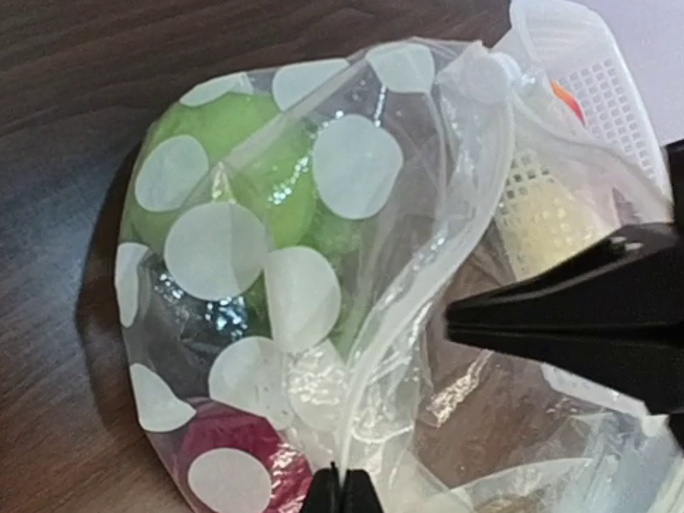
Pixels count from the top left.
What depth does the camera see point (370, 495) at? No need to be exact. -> 8 centimeters
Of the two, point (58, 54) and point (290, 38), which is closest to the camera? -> point (58, 54)
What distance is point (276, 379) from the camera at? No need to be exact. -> 13 centimeters
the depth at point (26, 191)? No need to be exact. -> 18 centimeters
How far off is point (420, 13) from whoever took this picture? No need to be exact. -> 38 centimeters
